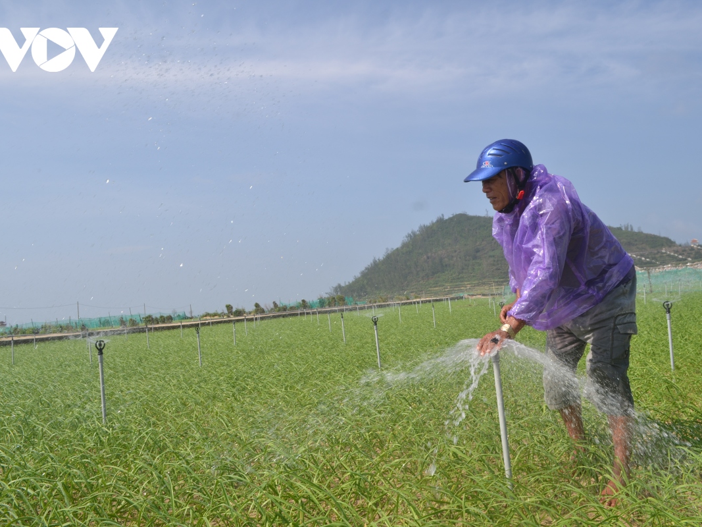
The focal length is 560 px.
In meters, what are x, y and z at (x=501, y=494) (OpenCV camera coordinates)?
(0.74, 1.13, 2.72)

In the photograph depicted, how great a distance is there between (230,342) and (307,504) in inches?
531

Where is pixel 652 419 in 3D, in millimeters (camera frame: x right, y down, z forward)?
(2034, 1056, 3748)

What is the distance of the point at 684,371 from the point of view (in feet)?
19.6

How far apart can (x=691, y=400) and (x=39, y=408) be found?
6.34m

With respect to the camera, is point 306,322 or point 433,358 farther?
point 306,322

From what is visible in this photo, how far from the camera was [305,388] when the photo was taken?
6234mm

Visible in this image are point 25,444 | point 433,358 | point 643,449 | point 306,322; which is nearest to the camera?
point 643,449

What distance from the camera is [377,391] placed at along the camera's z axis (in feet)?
17.8

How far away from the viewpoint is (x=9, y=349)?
23140 millimetres

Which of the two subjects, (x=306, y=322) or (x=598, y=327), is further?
(x=306, y=322)

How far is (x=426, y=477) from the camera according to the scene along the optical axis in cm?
297

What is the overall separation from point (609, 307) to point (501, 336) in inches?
32.1

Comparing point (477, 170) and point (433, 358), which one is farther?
point (433, 358)

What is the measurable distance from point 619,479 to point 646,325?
32.5 ft

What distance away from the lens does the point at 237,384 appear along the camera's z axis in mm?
7066

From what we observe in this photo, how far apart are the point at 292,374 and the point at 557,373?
4644mm

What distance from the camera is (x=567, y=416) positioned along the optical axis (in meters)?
3.33

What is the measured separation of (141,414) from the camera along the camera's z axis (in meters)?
5.49

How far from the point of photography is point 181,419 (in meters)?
4.93

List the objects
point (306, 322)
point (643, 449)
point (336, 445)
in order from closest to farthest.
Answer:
point (643, 449), point (336, 445), point (306, 322)

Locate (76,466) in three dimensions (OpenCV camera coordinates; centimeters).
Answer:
(-183, 136, 373)

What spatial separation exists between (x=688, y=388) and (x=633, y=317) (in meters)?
2.84
